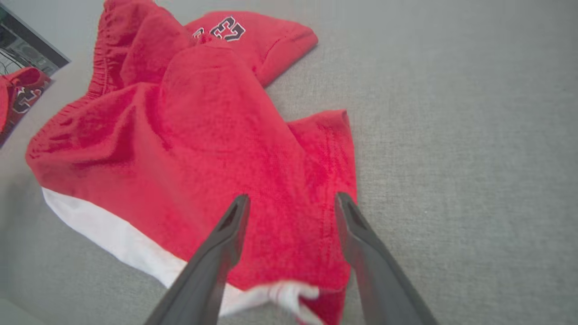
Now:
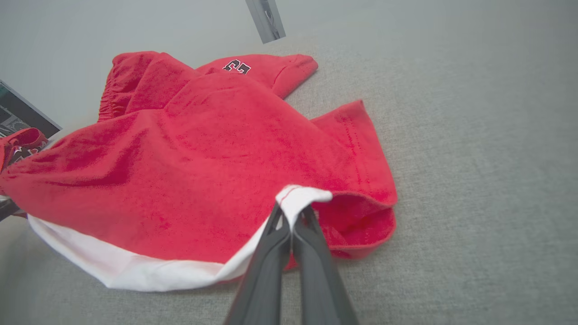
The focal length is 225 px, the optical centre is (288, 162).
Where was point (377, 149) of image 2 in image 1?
[350, 168]
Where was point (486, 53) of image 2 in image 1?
[511, 57]
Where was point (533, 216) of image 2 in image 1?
[481, 274]
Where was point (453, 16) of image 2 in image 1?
out of view
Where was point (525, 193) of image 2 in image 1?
[483, 248]
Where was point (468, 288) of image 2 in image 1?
out of view
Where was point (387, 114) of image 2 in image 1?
[374, 123]
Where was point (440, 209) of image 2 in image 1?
[394, 245]
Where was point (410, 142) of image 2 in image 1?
[388, 164]
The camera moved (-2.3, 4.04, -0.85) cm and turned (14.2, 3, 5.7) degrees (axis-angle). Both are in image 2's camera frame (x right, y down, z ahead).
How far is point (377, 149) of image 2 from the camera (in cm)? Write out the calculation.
In image 1: (350, 168)
Lens distortion: small
Without the rotation = (350, 168) rotated by (-14.2, -3, -5.7) degrees = (342, 219)
Parallax in y = 219 - 149 = 70 px
Pixels from centre = 219 - 162 = 57 px
Depth = (focal length * move down - pixels from centre * move ahead) / parallax = (225 * 4.04 - 57 * (-0.85)) / 70 = (909 - (-48.45)) / 70 = 957.45 / 70 = 13.7 cm
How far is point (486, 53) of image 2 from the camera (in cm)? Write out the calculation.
In image 1: (511, 57)
Lens distortion: too large to triangulate
Depth: about 16.6 cm
